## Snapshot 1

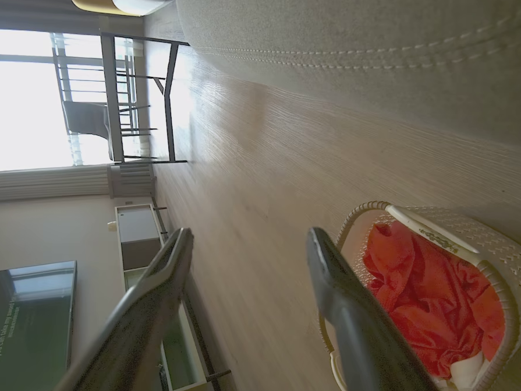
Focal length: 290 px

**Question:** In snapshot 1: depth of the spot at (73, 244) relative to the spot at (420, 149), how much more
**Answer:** Roughly 274.6cm

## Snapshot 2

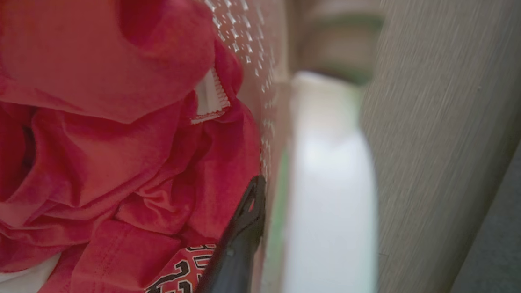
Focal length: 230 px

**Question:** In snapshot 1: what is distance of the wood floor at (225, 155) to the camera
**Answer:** Roughly 131.9cm

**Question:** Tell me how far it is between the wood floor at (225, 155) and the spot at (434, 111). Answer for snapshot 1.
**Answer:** Roughly 119.1cm

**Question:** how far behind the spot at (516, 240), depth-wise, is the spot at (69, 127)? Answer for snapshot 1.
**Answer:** Roughly 296.0cm

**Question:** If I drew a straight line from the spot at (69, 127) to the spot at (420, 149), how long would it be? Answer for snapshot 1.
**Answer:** Roughly 392.3cm

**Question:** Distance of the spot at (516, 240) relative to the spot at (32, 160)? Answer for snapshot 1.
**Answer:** Roughly 473.4cm

